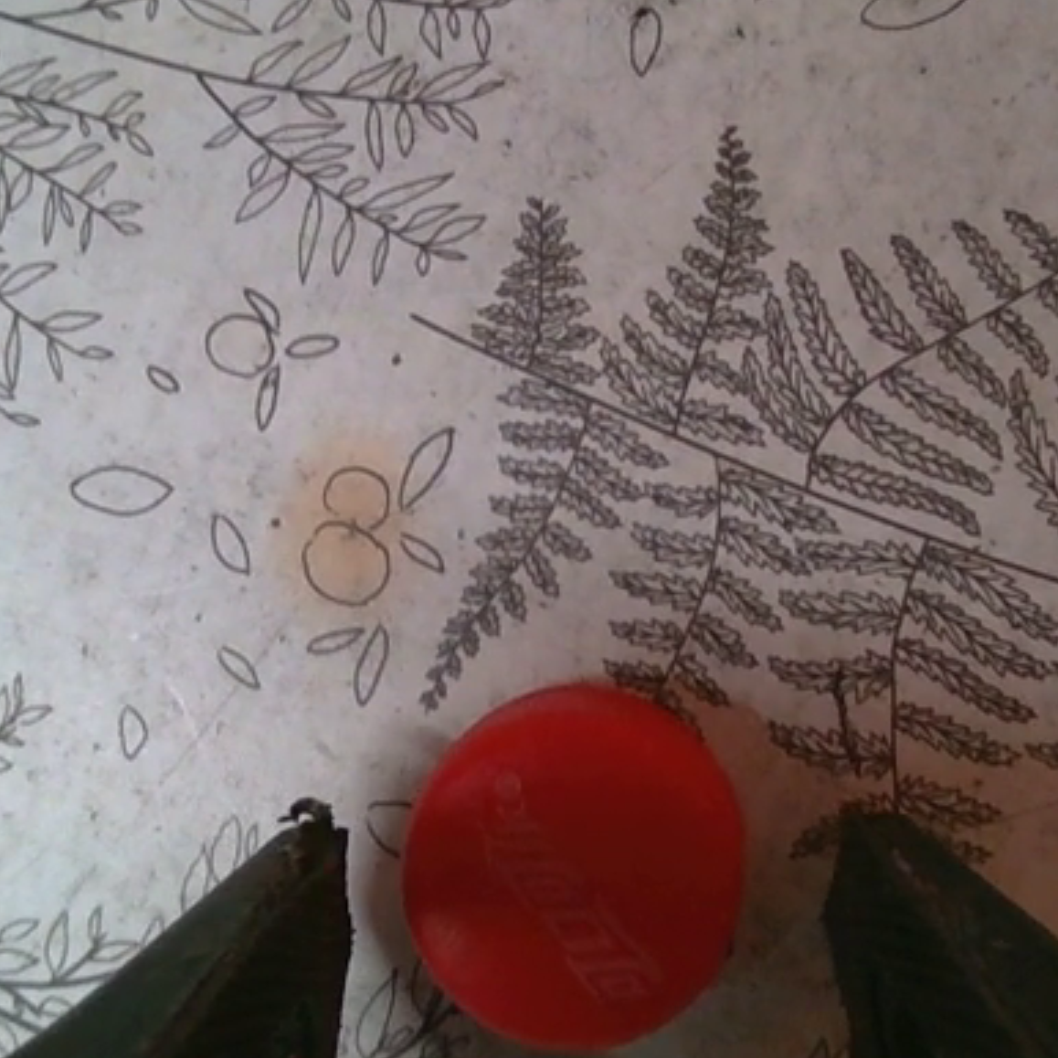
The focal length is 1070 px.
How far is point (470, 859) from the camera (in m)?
0.092
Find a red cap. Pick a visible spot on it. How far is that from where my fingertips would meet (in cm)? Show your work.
Where the fingertips would meet: pixel (591, 874), depth ≈ 9.6 cm
Red cap: pixel (574, 862), depth ≈ 9.1 cm
Forward = object depth - fingertip depth = 9.1 - 9.6 = -0.5 cm
Right of the fingertips ≈ -0.2 cm
Down from the fingertips ≈ -0.3 cm
Total distance = √(forward² + right² + down²) = √((-0.5)² + (-0.2)² + (-0.3)²) = 0.6 cm
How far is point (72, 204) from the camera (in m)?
0.108
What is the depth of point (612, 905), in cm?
9.0
